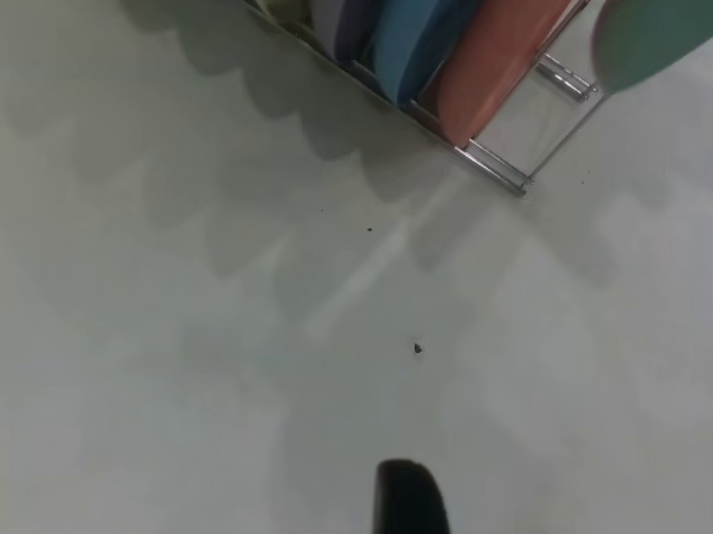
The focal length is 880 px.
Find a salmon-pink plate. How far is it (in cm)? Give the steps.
Pixel: (508, 48)
Edge pixels: (471, 24), (533, 63)
Apparent size = √((533 − 471)² + (63 − 24)²) = 73 px
Physical size ≈ 3.1 cm
Distance = focal length × physical size / apparent size = 880 × 3.1 / 73 = 37.4 cm
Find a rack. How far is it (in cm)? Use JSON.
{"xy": [522, 147], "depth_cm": 49.8}
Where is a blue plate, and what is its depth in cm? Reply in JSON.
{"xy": [422, 33], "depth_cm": 33.4}
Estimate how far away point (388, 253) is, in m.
0.449
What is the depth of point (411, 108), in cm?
48.2
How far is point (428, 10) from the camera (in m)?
0.325
